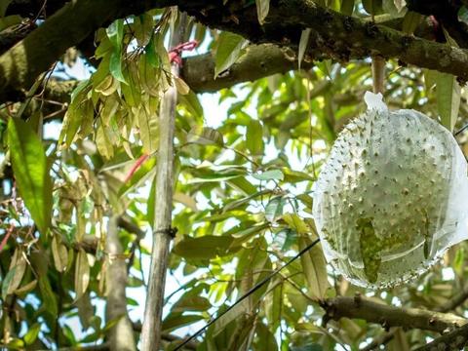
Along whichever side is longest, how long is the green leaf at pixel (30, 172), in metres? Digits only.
0.13
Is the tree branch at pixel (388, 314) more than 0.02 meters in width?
Yep.
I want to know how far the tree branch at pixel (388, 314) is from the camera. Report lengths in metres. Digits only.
2.09
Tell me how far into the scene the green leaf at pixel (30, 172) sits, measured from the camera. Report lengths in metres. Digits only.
1.42
